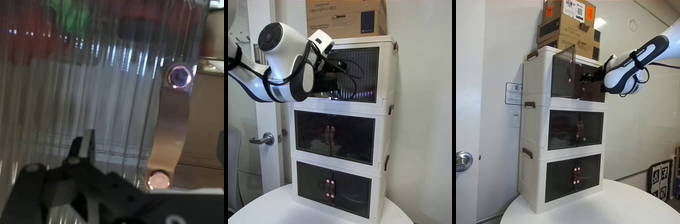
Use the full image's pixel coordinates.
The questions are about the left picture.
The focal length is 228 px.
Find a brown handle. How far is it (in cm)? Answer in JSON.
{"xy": [171, 124], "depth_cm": 15.8}
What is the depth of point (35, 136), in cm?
17.1
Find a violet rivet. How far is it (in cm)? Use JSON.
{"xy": [180, 76], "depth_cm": 15.4}
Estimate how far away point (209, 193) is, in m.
0.097
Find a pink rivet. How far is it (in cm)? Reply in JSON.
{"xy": [159, 180], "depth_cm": 16.5}
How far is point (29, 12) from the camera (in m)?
0.157
